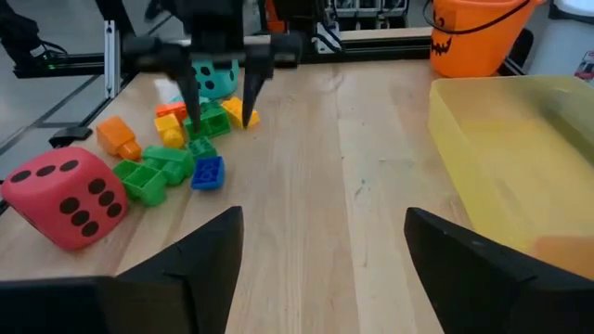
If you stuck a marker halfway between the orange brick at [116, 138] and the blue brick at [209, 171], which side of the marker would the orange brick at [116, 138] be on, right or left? Left.
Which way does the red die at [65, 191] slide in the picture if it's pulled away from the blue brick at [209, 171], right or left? Left.
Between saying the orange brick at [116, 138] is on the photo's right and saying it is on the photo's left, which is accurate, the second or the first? The second.
